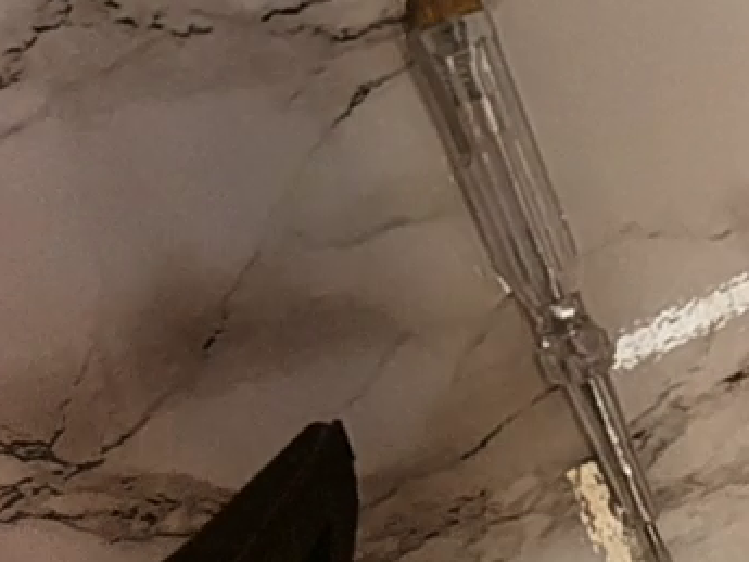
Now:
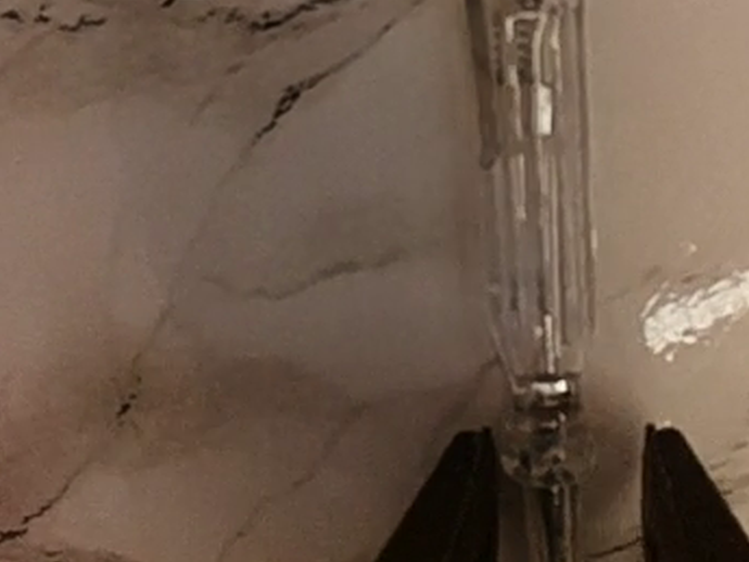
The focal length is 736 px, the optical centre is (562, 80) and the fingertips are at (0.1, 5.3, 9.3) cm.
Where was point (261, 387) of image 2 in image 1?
[328, 319]
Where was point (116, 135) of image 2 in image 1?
[218, 119]
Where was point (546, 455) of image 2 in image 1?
[574, 358]
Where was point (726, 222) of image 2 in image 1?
[680, 194]
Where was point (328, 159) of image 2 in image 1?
[390, 140]
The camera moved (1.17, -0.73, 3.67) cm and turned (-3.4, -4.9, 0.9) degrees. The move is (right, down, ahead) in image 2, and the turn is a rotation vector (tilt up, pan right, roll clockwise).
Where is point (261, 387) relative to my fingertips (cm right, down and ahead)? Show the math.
Match in image 1: (328, 319)
Lens distortion: too large to triangulate
Depth: about 9.2 cm
Right of the camera: about -4.2 cm
Down from the camera: about 4.3 cm
Offset = (right, down, depth) - fingertips = (-4.2, 4.3, 9.2) - (0.1, 5.3, 9.3) = (-4.3, -1.0, -0.1) cm
Between the fingers? maybe
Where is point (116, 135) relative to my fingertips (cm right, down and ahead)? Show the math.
Match in image 1: (218, 119)
Lens distortion: too large to triangulate
Depth: about 9.0 cm
Right of the camera: about -6.3 cm
Down from the camera: about 0.8 cm
Offset = (right, down, depth) - fingertips = (-6.3, 0.8, 9.0) - (0.1, 5.3, 9.3) = (-6.4, -4.5, -0.3) cm
Between the fingers? no
